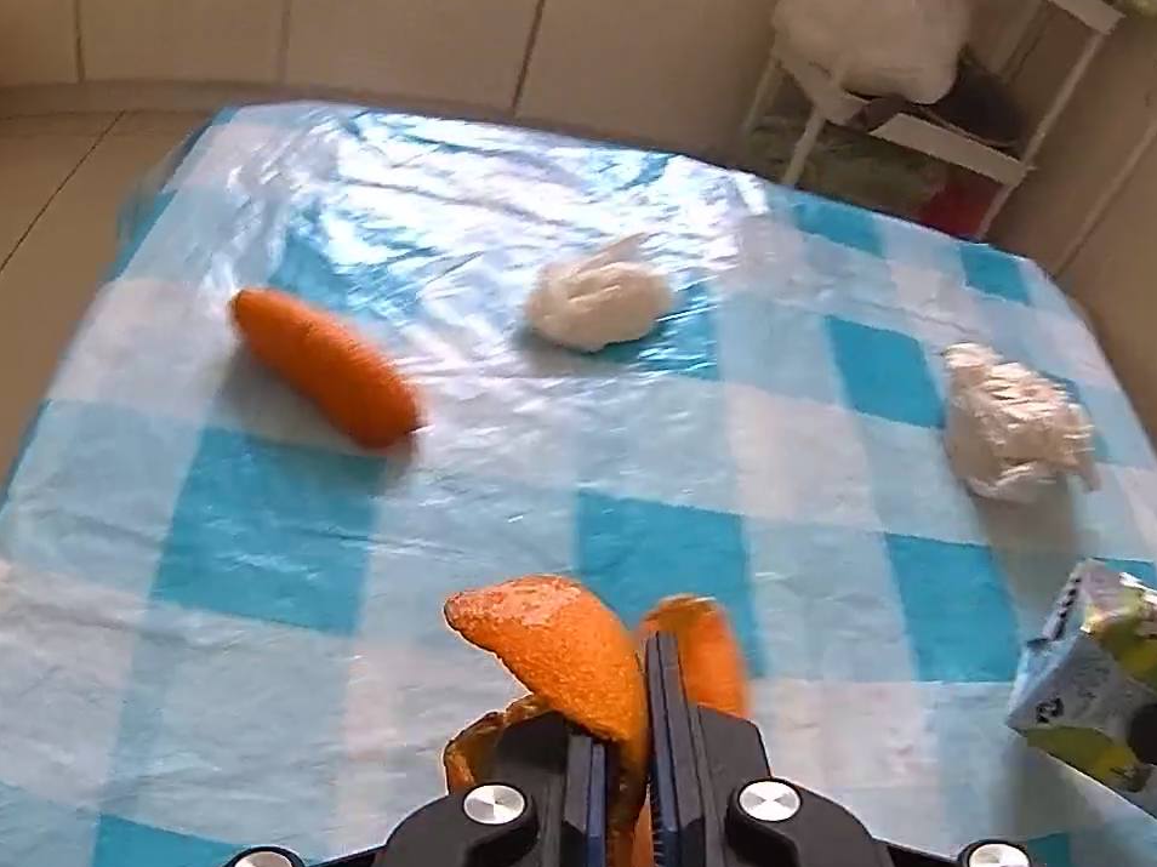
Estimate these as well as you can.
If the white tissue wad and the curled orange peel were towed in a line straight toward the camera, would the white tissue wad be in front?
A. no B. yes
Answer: A. no
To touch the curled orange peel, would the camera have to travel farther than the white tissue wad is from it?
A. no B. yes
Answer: A. no
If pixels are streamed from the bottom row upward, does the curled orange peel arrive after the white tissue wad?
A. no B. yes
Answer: A. no
